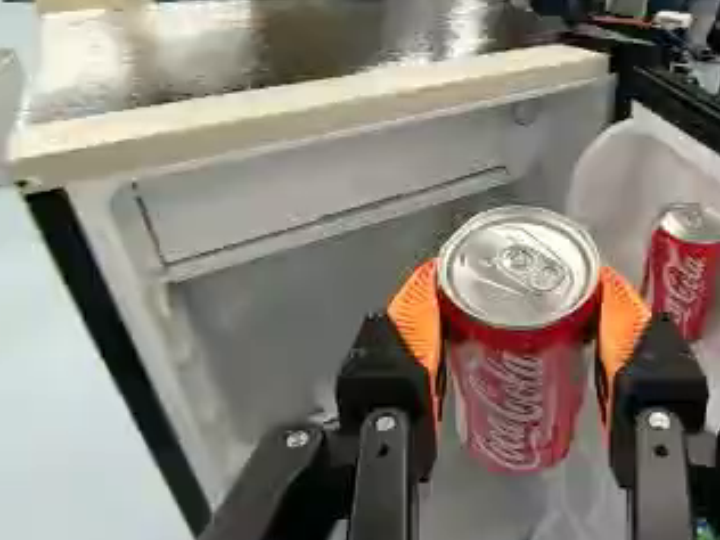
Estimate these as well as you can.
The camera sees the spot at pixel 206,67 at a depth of 19 inches.
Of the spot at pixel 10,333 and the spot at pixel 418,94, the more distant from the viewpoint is the spot at pixel 10,333.
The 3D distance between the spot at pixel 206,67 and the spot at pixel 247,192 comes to 4 inches.
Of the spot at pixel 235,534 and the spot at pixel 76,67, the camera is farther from the spot at pixel 76,67.
